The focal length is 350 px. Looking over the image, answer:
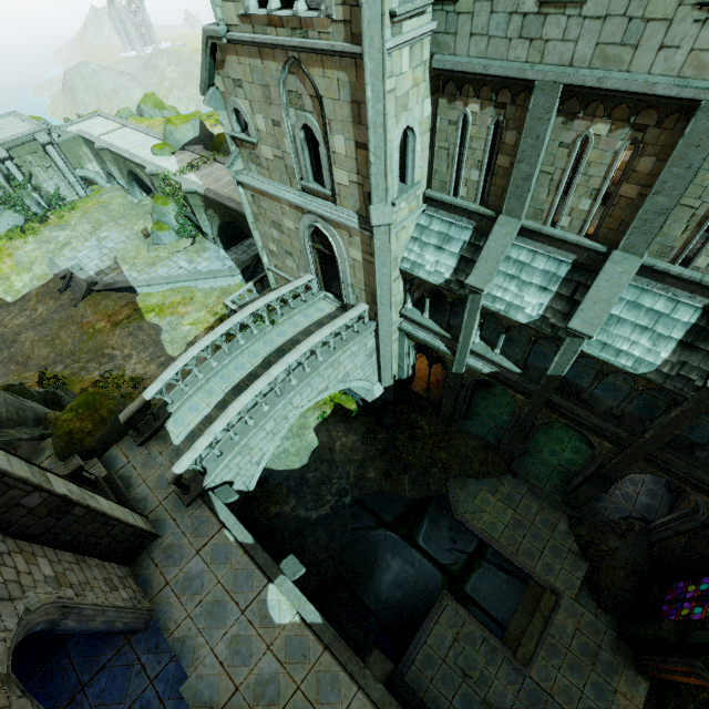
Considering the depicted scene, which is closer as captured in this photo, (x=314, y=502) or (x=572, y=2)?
(x=572, y=2)

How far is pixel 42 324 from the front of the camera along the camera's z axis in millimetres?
25812

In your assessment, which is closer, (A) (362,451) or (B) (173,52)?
(A) (362,451)

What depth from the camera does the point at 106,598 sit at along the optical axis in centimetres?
814

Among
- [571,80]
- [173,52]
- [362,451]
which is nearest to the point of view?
[571,80]

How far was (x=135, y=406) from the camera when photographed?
38.8 ft

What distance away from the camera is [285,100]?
35.1 ft

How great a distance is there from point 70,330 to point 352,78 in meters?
26.7

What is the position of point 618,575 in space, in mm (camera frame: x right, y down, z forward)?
(10399, 8699, 13953)

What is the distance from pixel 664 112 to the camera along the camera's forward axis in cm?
727

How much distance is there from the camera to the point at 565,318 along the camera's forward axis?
34.8 ft

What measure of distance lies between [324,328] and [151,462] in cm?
750

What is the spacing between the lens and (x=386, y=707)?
7953mm

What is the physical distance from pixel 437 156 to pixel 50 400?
22.2 metres

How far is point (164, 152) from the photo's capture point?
28.2 meters

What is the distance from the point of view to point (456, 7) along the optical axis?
27.3ft

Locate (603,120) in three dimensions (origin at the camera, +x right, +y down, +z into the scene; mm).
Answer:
(5634, -5308, 8031)

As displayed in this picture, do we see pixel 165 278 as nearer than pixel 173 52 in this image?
Yes

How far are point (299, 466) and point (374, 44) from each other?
16473 millimetres

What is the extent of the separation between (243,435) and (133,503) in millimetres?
3845

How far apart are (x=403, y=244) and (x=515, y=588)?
14402 millimetres

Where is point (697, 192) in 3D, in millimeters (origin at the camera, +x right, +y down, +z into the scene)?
(7499, -3550, 7754)

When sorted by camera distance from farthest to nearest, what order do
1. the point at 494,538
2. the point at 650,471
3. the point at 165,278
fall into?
the point at 165,278 → the point at 494,538 → the point at 650,471
